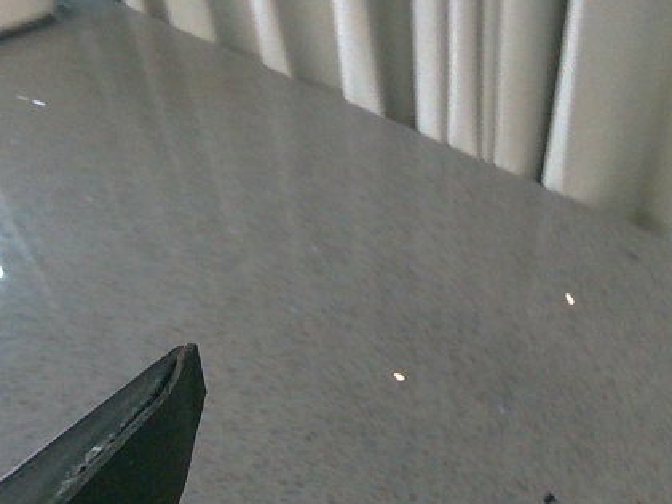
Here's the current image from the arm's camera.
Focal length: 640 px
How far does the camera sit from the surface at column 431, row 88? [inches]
26.5
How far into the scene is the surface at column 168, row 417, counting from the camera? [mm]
90
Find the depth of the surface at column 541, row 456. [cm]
39.7
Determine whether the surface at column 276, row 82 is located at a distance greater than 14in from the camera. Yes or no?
yes
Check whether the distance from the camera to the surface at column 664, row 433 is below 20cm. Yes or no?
no
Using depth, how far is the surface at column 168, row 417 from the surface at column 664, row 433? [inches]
15.9
